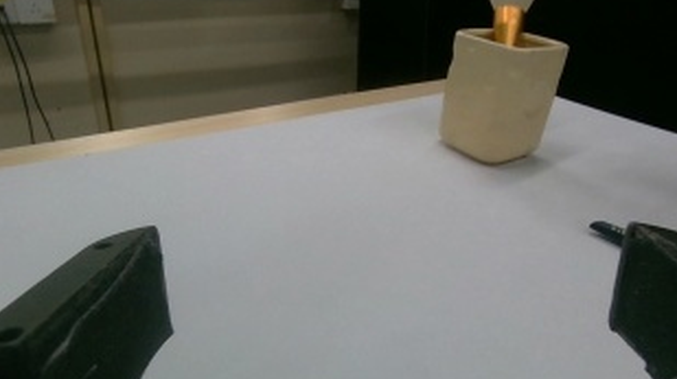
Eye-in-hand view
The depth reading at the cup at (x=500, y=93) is 16.1 inches.
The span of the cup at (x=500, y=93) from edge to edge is 3.8 inches.
